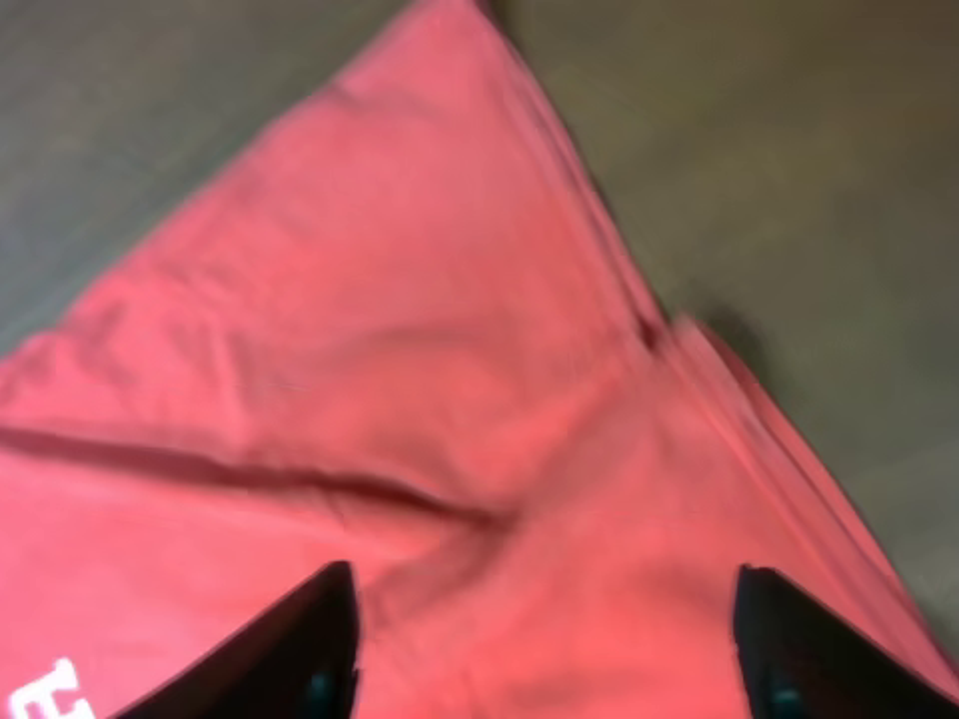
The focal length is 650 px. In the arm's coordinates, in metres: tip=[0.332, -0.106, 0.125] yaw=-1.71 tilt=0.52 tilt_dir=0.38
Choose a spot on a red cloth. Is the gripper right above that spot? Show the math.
Red cloth: pixel (374, 378)
Going straight down, the gripper lands at: (668, 464)
Offset right in the image ≈ -0.117 m
Offset up in the image ≈ 0.028 m
Image right, in the arm's axes = (cos(yaw), sin(yaw)) = (cos(-1.71), sin(-1.71)) = (-0.139, -0.990)
Image up, in the arm's axes = (-sin(yaw), cos(yaw)) = (0.990, -0.139)
Move = offset right · image right + offset up · image up = -0.117 · (-0.139, -0.990) + 0.028 · (0.990, -0.139) = (0.044, 0.112) m
Goal = tip + move = (0.332, -0.106) + (0.044, 0.112) = (0.376, 0.006) m
Length of the move = √(0.044² + 0.112²) = 0.120 m
Lined up (within 0.02 m)? 0.120 ≥ 0.02, so no
